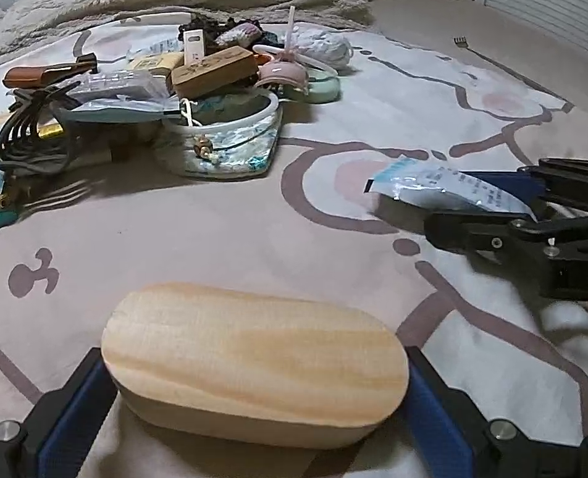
1. Relative to the camera, is the point at <538, 325> farther off than the oval wooden box at <255, 360>?
yes
2. How far apart are the point at <498, 212> and the point at <228, 359> in real space, point to point?
I get 13.6 cm.
3. what is distance of the point at <226, 366> to the camera
The depth is 9.2 cm.
4. Which lies at the greater depth: the point at <239, 333> or the point at <199, 158>?
The point at <199, 158>, it's more distant.
